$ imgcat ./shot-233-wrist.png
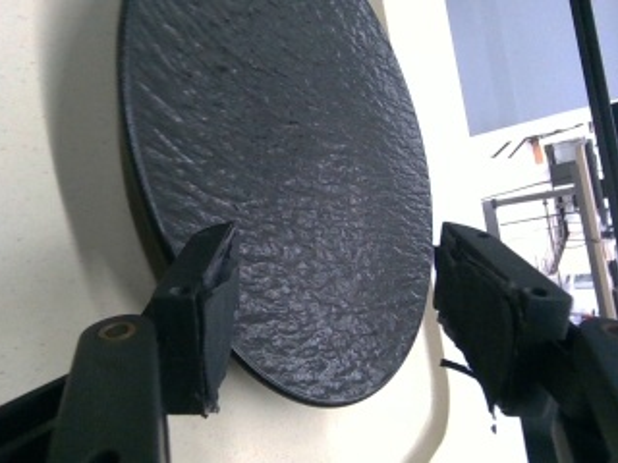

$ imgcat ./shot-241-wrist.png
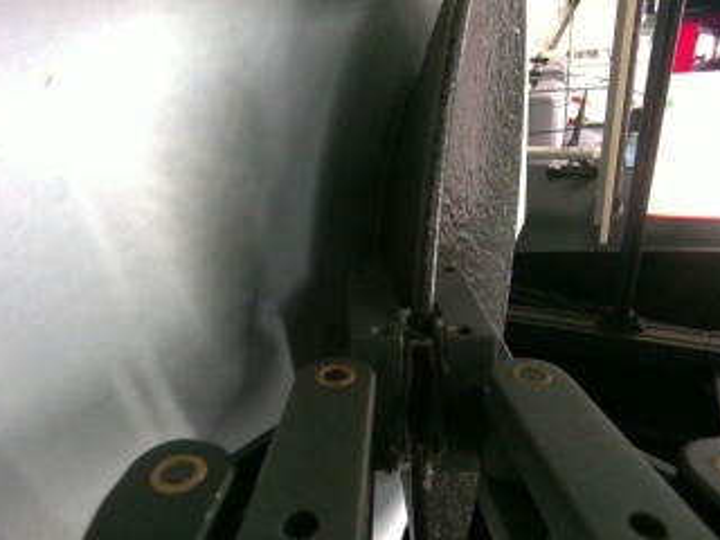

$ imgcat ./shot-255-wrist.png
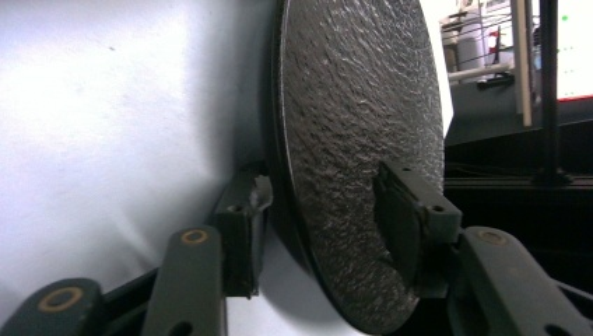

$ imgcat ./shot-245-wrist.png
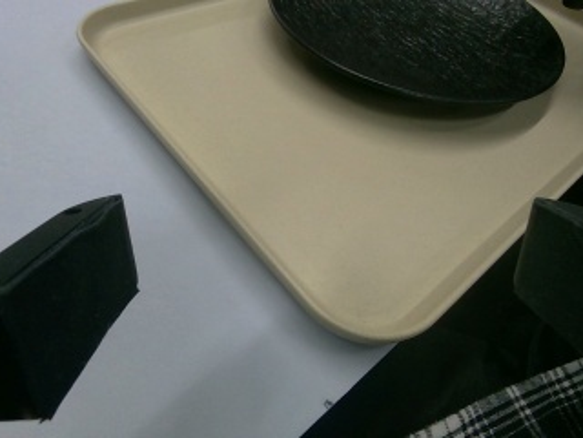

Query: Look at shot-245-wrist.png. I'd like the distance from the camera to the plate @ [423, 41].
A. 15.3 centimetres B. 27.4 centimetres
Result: B
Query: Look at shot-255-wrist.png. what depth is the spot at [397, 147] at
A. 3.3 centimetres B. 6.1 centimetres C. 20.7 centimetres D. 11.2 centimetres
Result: C
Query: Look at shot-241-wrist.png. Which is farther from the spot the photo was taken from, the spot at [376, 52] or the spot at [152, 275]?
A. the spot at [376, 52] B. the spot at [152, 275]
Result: A
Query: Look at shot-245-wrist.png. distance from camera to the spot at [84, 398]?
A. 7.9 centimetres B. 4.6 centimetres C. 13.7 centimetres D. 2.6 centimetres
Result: C
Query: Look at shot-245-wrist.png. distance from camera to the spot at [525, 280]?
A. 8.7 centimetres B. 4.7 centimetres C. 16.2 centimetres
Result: A
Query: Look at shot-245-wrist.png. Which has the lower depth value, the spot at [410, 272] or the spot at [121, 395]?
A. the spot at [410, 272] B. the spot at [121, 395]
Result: B
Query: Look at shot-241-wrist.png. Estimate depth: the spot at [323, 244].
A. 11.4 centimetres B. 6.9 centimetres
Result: A
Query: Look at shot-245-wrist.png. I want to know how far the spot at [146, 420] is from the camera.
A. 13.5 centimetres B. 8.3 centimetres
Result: A
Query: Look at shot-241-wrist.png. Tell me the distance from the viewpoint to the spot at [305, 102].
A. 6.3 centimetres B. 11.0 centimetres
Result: B
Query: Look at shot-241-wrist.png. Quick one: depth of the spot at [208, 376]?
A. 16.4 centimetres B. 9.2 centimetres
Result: B
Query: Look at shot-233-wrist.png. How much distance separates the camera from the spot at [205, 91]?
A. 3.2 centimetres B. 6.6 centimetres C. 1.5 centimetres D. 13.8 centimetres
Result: D
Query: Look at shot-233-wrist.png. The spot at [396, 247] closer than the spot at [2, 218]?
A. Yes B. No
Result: B
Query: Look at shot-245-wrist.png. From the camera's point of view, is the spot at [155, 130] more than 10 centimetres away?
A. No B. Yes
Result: B
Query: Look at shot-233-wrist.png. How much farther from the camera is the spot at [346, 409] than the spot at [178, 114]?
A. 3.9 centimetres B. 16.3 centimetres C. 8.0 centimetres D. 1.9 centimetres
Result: C
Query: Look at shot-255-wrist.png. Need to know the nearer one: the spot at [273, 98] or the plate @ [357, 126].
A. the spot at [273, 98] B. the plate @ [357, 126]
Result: A
